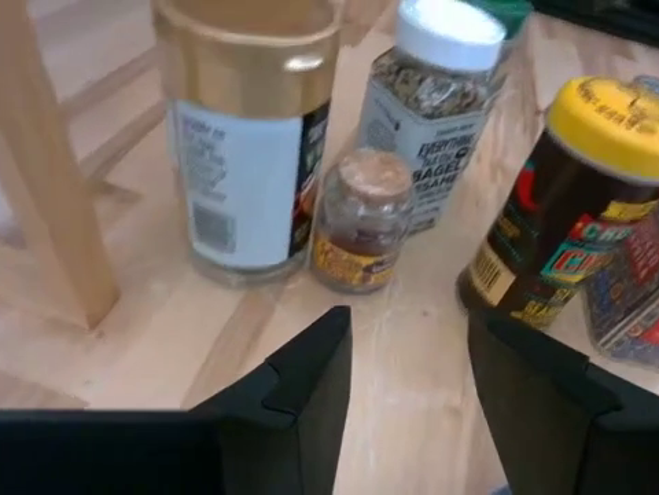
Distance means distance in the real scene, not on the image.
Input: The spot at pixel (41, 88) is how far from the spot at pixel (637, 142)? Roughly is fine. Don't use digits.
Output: seventeen centimetres
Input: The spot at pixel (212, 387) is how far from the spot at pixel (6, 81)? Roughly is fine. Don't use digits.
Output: twelve centimetres
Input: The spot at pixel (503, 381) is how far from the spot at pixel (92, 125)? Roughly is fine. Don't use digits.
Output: thirty centimetres
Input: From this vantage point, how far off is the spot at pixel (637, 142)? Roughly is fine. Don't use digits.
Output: thirteen centimetres
